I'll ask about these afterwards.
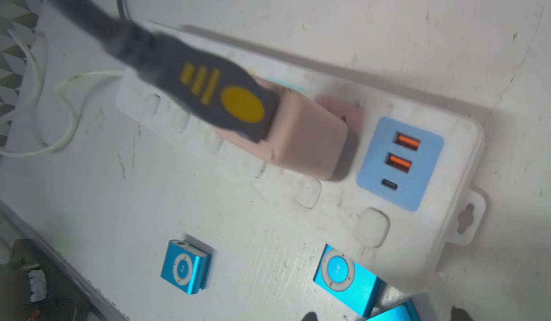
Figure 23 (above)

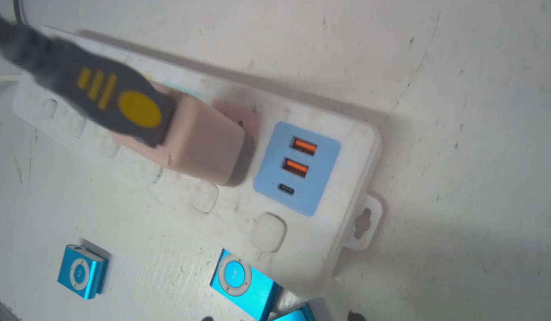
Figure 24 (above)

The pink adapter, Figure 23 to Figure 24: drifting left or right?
Left.
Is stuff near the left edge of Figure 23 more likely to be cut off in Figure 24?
Yes.
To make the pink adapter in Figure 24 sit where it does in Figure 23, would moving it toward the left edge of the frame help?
No.
